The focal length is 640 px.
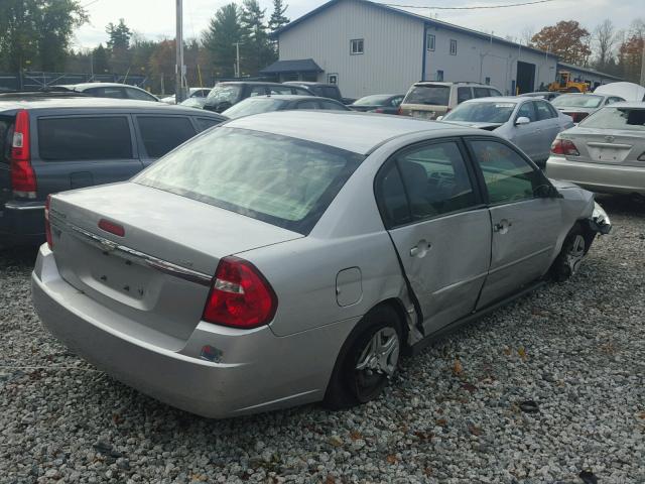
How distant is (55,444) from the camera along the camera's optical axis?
3.04 meters

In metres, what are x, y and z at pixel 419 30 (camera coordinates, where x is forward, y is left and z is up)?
(37.38, -5.70, 12.37)

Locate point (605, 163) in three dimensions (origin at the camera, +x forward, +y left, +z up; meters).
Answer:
(8.80, -3.90, 1.08)

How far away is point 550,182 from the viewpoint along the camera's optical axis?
17.5 feet

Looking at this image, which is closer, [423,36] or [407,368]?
[407,368]

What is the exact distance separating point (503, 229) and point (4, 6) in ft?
165

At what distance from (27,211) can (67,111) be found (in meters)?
0.99

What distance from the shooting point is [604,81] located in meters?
79.1

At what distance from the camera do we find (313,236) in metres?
3.02

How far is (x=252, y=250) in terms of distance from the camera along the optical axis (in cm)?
279

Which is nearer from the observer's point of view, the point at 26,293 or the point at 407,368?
the point at 407,368

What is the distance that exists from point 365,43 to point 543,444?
127ft

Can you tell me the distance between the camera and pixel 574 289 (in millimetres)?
5727

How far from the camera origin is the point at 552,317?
5039mm

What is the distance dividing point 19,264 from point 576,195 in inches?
202

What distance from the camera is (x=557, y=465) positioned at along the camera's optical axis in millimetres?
3084

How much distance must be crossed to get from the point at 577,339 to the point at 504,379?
995mm

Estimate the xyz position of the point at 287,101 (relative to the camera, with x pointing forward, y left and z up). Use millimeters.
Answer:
(12430, 678, 2740)

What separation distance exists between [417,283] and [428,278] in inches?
4.5

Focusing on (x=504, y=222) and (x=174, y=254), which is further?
(x=504, y=222)

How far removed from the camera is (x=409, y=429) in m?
3.35

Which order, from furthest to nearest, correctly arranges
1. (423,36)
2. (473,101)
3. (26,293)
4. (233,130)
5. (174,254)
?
(423,36)
(473,101)
(26,293)
(233,130)
(174,254)

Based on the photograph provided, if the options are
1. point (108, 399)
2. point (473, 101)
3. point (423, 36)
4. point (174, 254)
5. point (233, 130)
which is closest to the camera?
point (174, 254)
